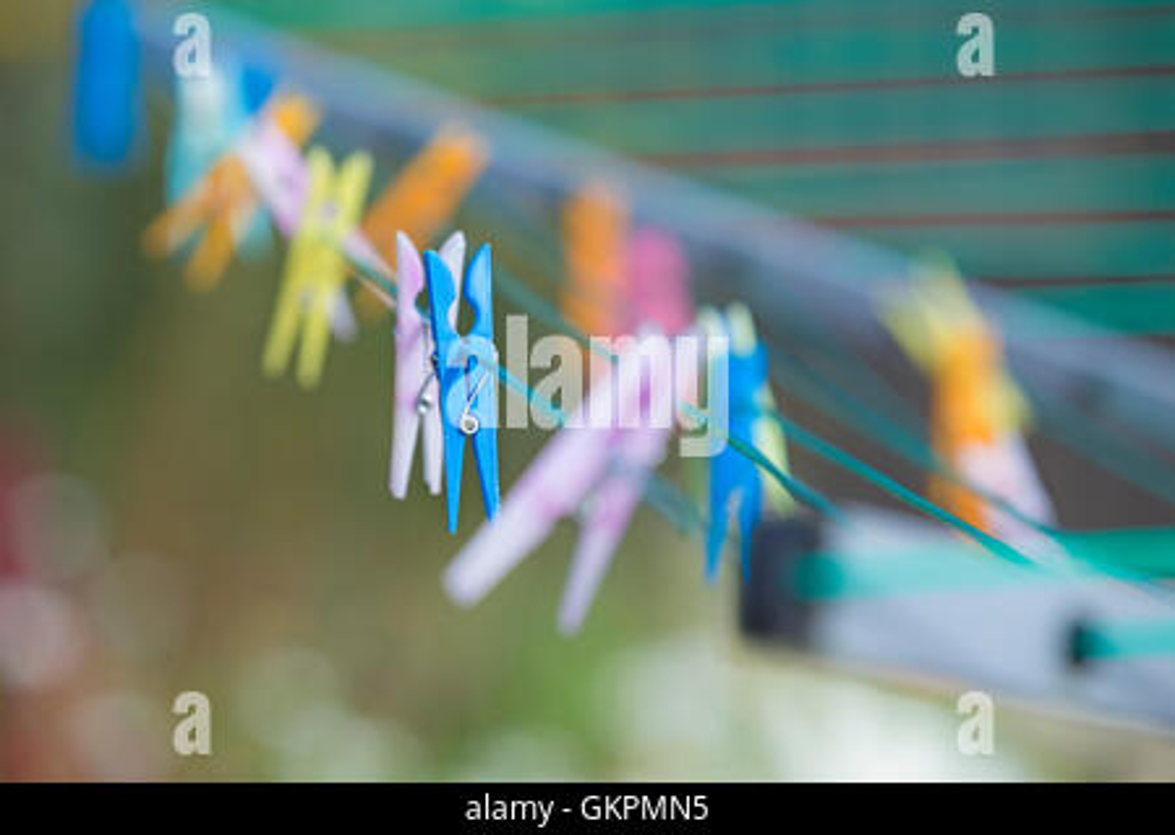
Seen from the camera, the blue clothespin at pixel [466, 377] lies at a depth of 591 millimetres.
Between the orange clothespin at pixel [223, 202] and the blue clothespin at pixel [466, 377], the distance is 191 millimetres.
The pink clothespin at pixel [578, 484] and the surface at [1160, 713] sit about 162 millimetres from each other.
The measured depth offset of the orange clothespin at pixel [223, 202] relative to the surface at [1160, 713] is 113 millimetres.
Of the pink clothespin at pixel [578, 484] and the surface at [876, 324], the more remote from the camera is the surface at [876, 324].
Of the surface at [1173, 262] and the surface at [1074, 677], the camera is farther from the surface at [1173, 262].
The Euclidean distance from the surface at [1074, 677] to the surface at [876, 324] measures 248 millimetres.
